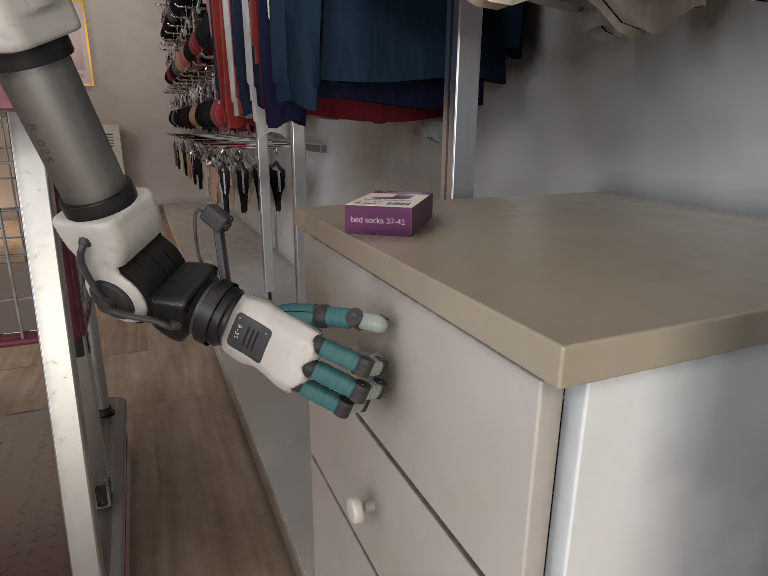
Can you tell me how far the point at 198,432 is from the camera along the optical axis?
1.53 m

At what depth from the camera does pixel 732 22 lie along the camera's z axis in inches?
28.17

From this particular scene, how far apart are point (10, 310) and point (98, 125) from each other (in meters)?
0.64

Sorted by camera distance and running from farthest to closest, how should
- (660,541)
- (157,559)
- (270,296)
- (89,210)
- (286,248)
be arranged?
(286,248) → (270,296) → (157,559) → (89,210) → (660,541)

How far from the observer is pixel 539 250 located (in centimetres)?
49.9

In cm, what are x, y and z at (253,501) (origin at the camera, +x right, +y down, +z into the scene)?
(-29.4, 48.2, 125.0)

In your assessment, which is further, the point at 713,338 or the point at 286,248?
the point at 286,248

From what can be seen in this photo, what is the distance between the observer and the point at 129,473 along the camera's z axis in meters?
1.22

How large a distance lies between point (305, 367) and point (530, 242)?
0.24 meters

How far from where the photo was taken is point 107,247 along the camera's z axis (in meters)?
0.47

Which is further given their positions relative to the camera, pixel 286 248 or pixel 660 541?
pixel 286 248

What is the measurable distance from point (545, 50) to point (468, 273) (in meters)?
0.79

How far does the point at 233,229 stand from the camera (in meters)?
3.99

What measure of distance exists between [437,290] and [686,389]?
17.0 cm

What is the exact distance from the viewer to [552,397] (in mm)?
317

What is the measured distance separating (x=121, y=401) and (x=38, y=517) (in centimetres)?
42.8

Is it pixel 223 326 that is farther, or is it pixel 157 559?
pixel 157 559

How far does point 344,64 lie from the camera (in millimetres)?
896

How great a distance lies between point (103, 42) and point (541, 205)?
5.12m

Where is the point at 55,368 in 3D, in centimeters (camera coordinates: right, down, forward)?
(-42.0, 10.3, 70.9)

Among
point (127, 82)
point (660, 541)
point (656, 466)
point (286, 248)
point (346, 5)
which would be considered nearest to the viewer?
point (656, 466)

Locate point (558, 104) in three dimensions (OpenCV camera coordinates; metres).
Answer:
(0.322, -0.338, 1.022)

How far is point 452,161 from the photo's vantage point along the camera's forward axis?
0.83 m
